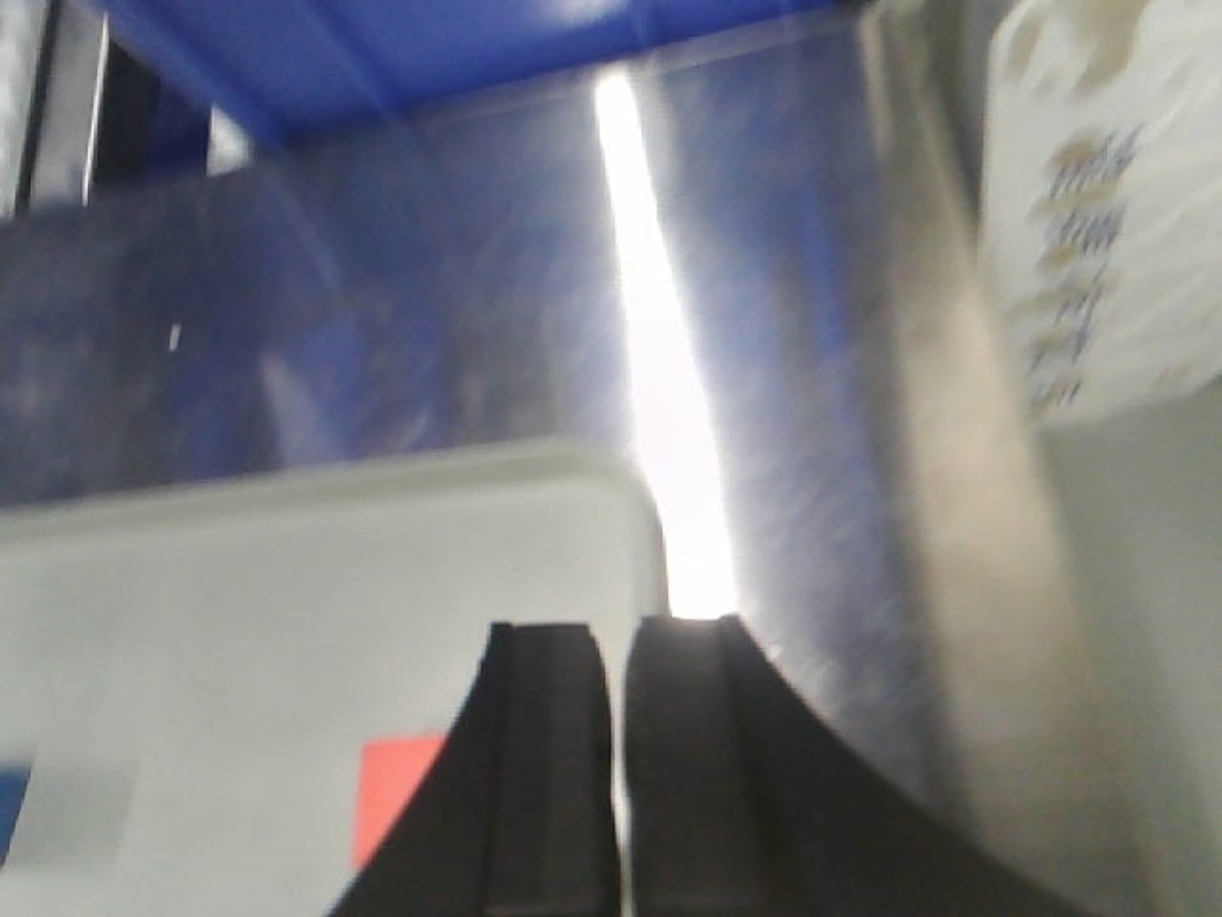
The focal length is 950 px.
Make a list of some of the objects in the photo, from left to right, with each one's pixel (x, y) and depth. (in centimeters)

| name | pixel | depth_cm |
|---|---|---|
| dark blue object | [14, 782] | 36.3 |
| white plastic tray | [193, 684] | 36.2 |
| dark blue object | [283, 69] | 47.4 |

